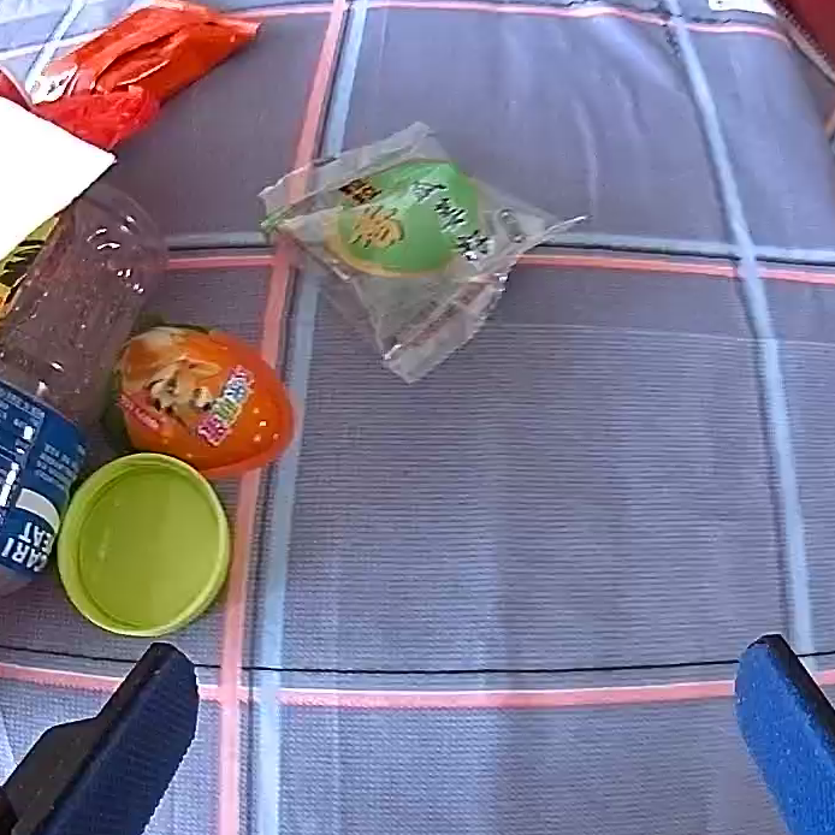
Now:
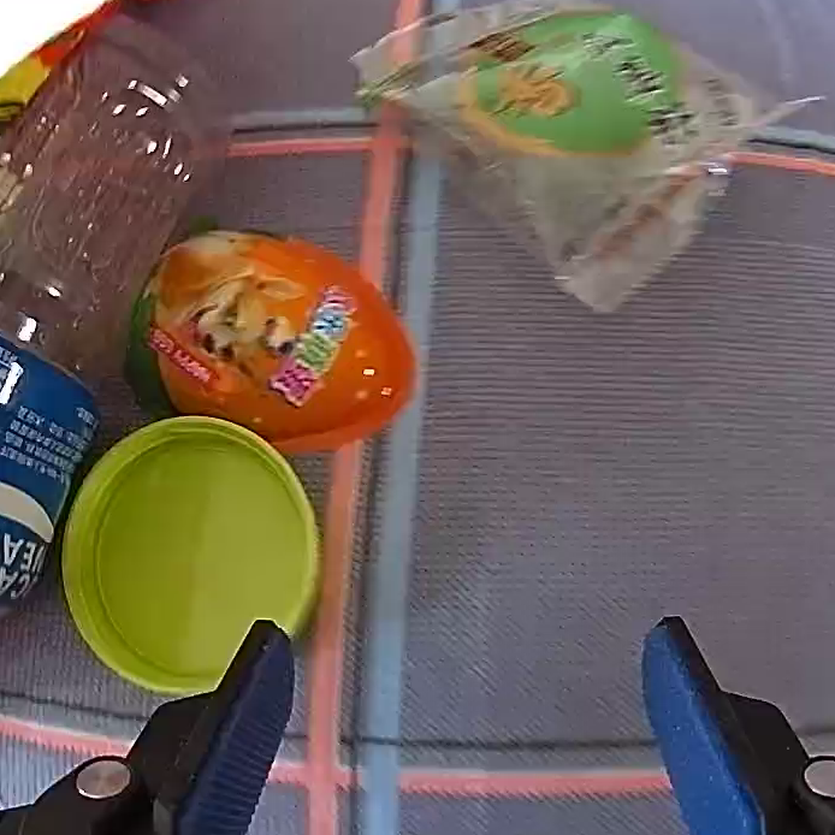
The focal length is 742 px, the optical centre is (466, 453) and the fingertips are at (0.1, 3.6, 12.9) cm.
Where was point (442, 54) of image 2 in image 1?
[323, 192]
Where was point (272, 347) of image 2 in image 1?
[198, 406]
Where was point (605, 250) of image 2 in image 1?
[418, 339]
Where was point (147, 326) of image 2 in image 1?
[116, 392]
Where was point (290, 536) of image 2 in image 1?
[209, 534]
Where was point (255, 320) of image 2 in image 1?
[187, 389]
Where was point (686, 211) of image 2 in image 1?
[478, 308]
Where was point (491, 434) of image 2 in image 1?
[343, 465]
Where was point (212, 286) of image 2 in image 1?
[159, 366]
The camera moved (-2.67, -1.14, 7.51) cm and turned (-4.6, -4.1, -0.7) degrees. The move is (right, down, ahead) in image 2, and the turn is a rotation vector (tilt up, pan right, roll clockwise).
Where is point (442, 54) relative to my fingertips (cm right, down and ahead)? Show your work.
Match in image 1: (323, 192)
Lens distortion: too large to triangulate
Depth ≈ 16.6 cm
Right of the camera ≈ -0.6 cm
Down from the camera ≈ -10.0 cm
From the fingertips = (right, down, depth) - fingertips = (-0.6, -10.0, 16.6) - (0.1, 3.6, 12.9) = (-0.7, -13.6, 3.7) cm
Between the fingers? no
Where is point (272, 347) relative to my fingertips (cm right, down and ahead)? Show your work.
Match in image 1: (198, 406)
Lens distortion: too large to triangulate
Depth ≈ 14.2 cm
Right of the camera = (x - centre x) · depth / focal length = (272 - 466) · 14.2 / 742 = -3.7 cm
Down from the camera = (y - centre y) · depth / focal length = (347 - 453) · 14.2 / 742 = -2.0 cm
From the fingertips = (right, down, depth) - fingertips = (-3.7, -2.0, 14.2) - (0.1, 3.6, 12.9) = (-3.8, -5.6, 1.3) cm
Between the fingers? no
